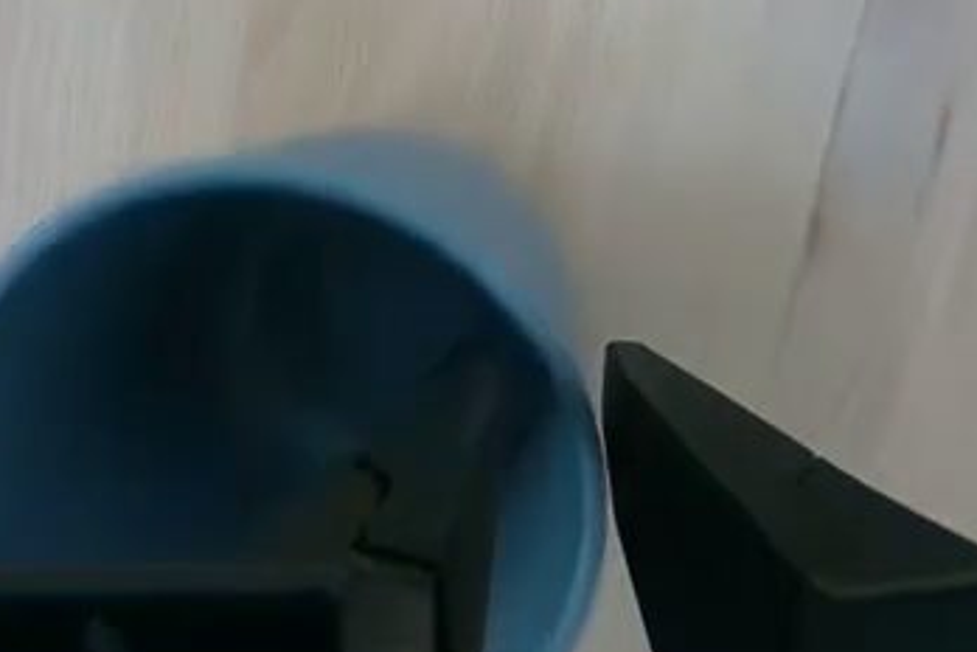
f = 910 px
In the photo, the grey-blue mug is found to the left of the gripper.
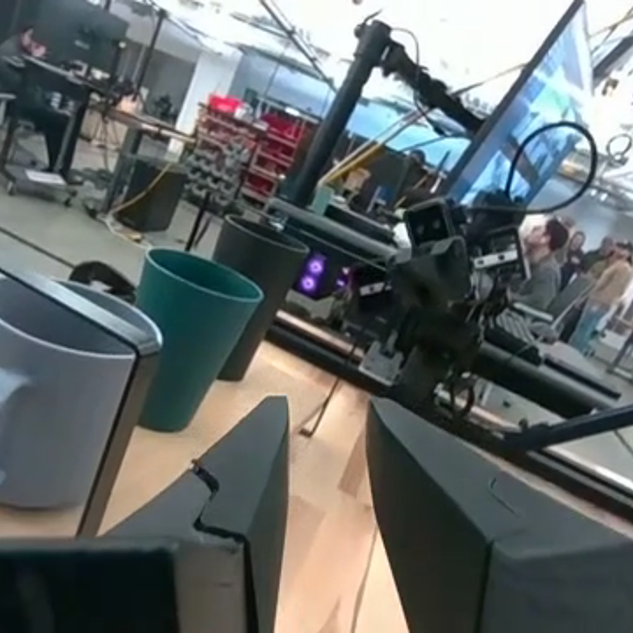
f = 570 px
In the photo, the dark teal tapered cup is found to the left of the gripper.
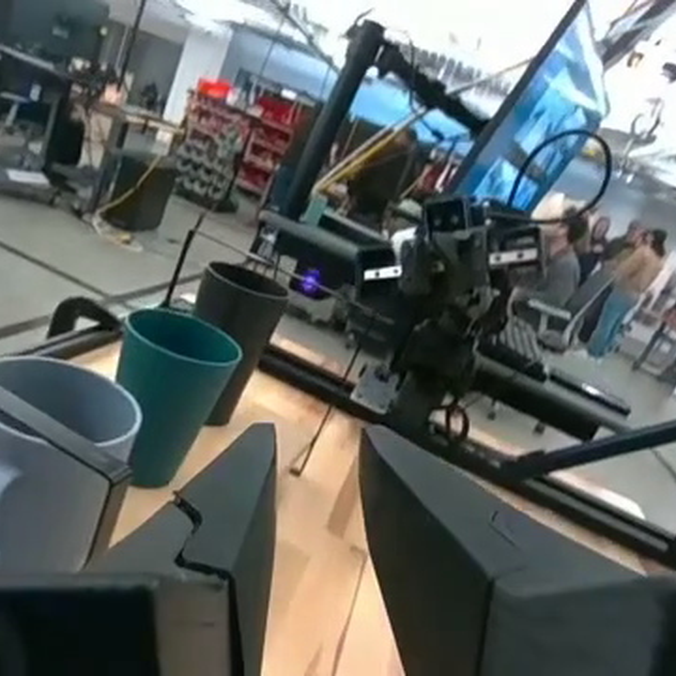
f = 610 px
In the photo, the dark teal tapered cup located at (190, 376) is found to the left of the gripper.
